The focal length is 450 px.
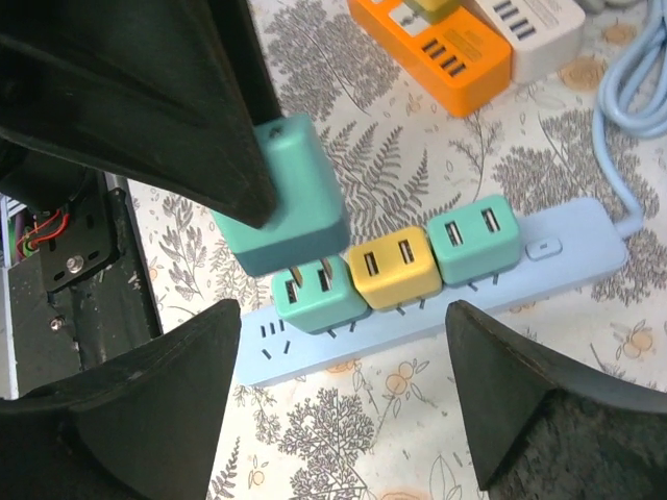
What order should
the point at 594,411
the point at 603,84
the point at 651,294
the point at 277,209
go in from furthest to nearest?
the point at 603,84
the point at 651,294
the point at 277,209
the point at 594,411

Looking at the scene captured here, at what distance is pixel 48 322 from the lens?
0.365 metres

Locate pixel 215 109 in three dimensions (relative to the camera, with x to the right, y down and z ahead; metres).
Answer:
(-0.031, -0.037, 0.121)

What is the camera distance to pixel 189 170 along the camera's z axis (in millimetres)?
131

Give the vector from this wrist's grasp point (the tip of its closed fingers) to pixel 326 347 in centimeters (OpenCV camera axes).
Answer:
(-0.7, 3.6, 11.0)

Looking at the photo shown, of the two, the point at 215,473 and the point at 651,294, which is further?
the point at 215,473

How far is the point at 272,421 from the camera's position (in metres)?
0.282

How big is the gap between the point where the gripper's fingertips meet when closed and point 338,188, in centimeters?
4.1

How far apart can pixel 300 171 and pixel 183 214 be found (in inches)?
10.03

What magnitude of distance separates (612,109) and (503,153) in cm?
6.6

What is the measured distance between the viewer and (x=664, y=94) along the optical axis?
26.5 cm

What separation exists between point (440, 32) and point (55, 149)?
0.902 feet

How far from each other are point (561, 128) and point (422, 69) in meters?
0.102

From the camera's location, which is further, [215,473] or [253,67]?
[215,473]

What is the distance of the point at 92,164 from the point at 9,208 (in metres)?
0.400

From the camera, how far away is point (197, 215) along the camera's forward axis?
0.362 m

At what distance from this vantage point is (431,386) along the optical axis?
0.260 m

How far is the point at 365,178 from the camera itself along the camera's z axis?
325mm

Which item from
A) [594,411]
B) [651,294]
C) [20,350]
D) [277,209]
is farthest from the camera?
[20,350]

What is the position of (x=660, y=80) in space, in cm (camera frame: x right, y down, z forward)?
(19.9, -10.3, 26.8)

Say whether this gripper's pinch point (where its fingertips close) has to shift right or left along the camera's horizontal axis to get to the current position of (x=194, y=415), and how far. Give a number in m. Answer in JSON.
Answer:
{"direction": "left", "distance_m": 0.036}

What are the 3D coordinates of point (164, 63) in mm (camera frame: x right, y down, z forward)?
(-43, -47, 115)

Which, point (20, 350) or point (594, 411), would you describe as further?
point (20, 350)

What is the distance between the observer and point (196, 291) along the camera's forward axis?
0.336 m

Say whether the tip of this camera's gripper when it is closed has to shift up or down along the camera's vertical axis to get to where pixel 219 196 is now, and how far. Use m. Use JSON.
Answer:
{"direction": "up", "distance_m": 0.036}

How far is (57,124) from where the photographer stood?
121 millimetres

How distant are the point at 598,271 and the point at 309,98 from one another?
9.88 inches
